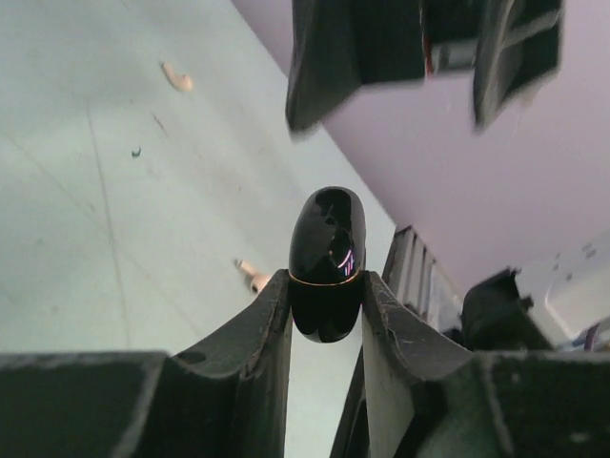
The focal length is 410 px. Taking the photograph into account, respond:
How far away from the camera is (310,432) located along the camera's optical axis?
29.0 centimetres

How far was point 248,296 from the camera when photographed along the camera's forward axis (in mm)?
313

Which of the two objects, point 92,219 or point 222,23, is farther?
point 222,23

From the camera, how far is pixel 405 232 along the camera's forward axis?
2.266 ft

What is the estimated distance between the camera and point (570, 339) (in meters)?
0.332

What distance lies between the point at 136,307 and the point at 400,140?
20.23 inches

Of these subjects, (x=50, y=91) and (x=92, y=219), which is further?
(x=50, y=91)

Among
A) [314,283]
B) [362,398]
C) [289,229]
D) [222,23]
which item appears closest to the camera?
[314,283]

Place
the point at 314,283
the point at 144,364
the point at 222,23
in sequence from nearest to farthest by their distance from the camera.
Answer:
the point at 144,364 < the point at 314,283 < the point at 222,23

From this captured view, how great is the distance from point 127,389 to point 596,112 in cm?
69.2

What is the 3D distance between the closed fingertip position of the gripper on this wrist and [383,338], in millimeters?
62

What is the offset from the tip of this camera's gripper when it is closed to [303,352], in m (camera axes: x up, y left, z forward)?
(-0.081, 0.010, 0.179)

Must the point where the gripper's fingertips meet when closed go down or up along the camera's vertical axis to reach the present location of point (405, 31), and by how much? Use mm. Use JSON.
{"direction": "up", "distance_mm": 119}

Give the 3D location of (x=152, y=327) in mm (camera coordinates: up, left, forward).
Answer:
(-56, 86, 239)

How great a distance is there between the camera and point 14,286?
0.198 m

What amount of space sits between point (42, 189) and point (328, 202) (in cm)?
17.6

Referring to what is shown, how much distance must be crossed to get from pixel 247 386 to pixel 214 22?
540mm

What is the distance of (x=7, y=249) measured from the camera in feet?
0.671

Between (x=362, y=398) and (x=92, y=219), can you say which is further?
(x=362, y=398)

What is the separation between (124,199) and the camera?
0.271m

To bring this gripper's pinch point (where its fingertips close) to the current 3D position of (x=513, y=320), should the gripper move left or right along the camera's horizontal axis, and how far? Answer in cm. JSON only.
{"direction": "right", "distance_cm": 17.3}

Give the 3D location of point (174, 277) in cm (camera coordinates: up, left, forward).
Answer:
(-3.1, 8.3, 27.0)

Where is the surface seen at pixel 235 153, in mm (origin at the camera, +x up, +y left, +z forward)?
(73, 65, 401)

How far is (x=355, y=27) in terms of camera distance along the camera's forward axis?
0.705ft

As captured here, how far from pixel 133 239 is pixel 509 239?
0.599m

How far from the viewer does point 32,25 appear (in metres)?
0.288

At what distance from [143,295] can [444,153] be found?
1.726 feet
